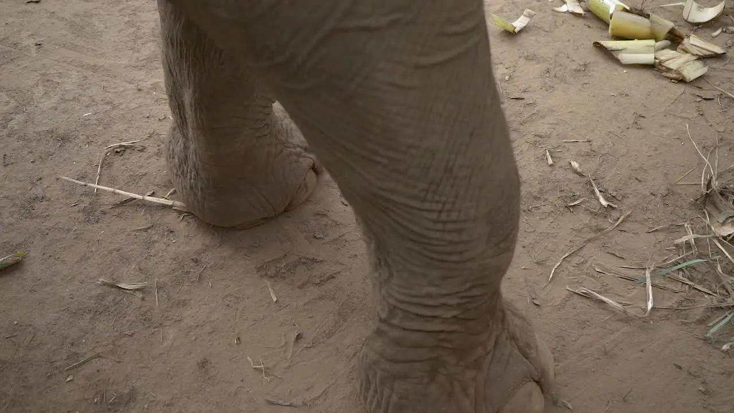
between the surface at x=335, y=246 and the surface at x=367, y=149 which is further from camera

The surface at x=335, y=246.

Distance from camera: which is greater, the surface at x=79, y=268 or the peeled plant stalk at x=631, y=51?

The peeled plant stalk at x=631, y=51.

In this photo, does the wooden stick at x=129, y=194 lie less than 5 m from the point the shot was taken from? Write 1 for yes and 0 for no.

1

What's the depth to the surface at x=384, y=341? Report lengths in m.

1.75 m.

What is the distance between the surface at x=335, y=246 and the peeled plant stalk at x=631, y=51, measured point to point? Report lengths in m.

1.05 m.

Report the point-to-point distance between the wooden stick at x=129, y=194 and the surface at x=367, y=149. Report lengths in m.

1.04 m.

